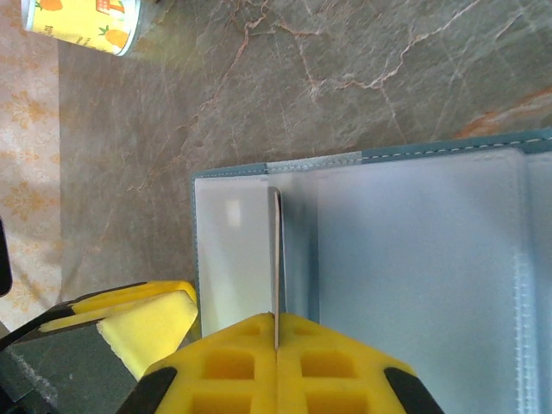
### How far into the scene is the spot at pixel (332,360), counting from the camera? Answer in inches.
Maybe 2.8 in.

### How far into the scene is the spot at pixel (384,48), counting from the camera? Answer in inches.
Maybe 3.9 in.

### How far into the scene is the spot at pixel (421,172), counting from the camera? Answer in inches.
Maybe 3.2 in.

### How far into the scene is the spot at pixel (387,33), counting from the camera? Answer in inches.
Maybe 3.9 in.

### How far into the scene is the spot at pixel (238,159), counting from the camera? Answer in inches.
Maybe 6.1 in.

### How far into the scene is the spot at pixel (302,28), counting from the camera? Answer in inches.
Maybe 4.9 in.

